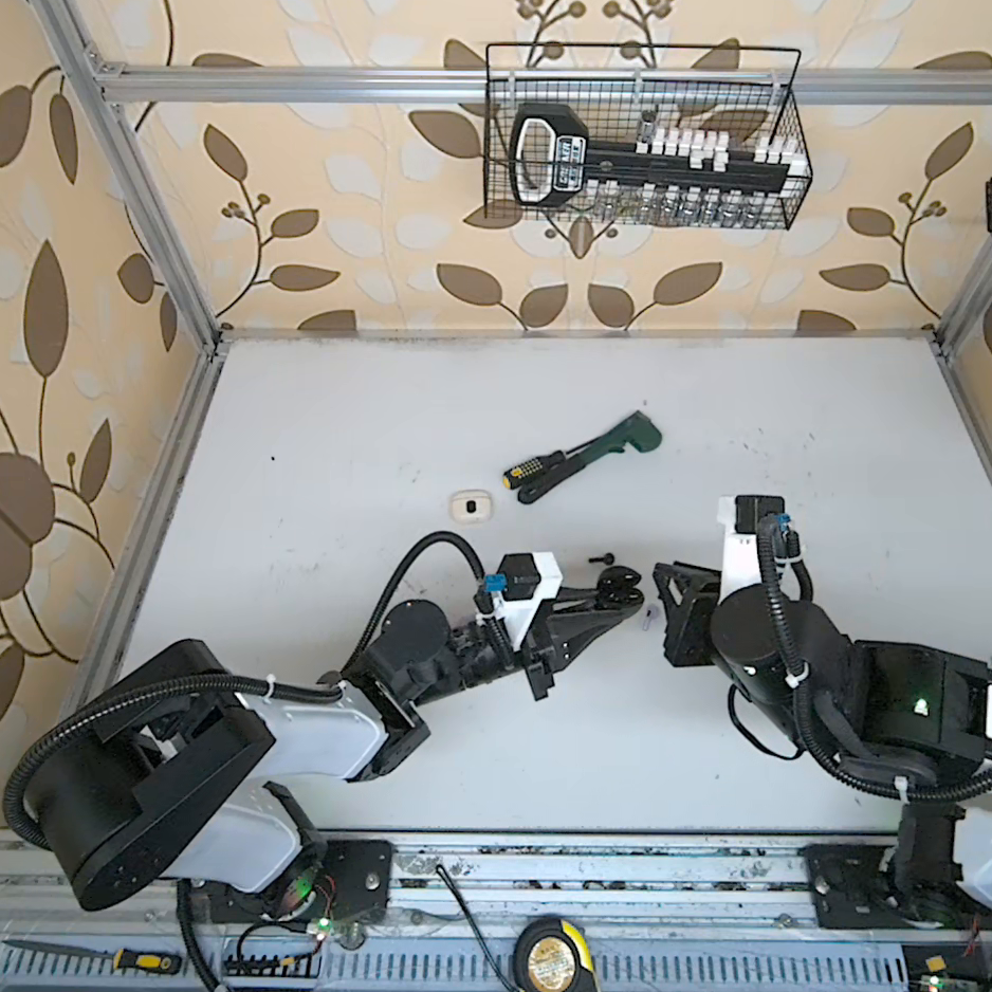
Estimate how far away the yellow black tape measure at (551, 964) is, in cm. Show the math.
Edge pixels: (510, 978), (592, 950)
True span ≈ 7.6 cm
Span in pixels = √((592 − 510)² + (978 − 950)²) = 87 px
Focal length ≈ 780 px
Distance = focal length × true span ÷ span in pixels = 780 × 7.6 ÷ 87 = 68.1 cm
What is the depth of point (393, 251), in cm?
113.6
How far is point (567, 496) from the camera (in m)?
1.06
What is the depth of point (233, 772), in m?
0.45
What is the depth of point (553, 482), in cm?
105.0
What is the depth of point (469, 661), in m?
0.67
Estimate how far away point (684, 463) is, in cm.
107.5
